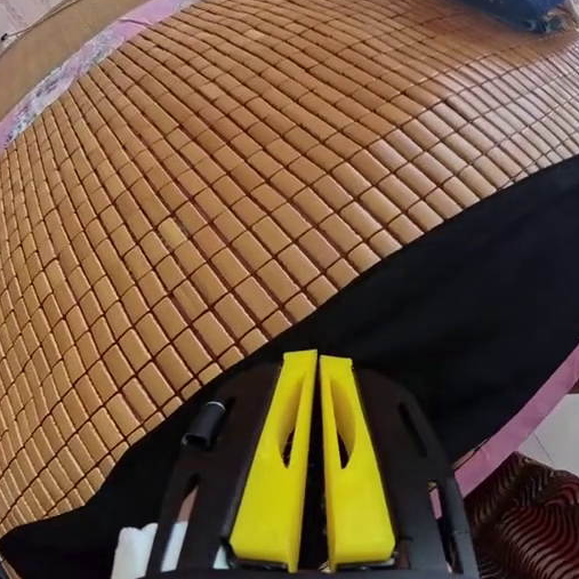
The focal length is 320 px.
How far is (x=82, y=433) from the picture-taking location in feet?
1.036

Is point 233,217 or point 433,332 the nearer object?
point 433,332

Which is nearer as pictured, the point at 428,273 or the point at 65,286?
the point at 428,273

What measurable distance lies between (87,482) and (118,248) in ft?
0.963

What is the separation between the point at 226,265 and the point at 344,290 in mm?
130

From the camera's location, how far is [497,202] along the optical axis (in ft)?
1.008

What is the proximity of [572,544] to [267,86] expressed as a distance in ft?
2.560

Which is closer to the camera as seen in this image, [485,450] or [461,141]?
[485,450]

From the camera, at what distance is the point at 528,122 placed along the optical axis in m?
0.358

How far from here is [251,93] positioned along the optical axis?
44.3cm

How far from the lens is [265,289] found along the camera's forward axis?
0.336 metres

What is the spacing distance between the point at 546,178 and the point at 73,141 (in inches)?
28.83

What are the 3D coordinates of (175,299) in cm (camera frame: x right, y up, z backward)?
(-12.7, -0.8, -34.8)

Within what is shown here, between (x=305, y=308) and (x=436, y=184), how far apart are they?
0.211m

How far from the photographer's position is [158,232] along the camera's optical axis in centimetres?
39.0

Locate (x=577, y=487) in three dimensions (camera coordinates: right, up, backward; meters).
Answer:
(0.431, -0.273, -0.291)

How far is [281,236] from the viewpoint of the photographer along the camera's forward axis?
0.352 metres

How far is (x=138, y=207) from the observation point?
1.345ft

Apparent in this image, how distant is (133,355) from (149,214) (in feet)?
0.595

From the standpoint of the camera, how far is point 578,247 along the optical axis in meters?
0.277

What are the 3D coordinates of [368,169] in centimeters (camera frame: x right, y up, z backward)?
(8.9, 14.4, -36.5)
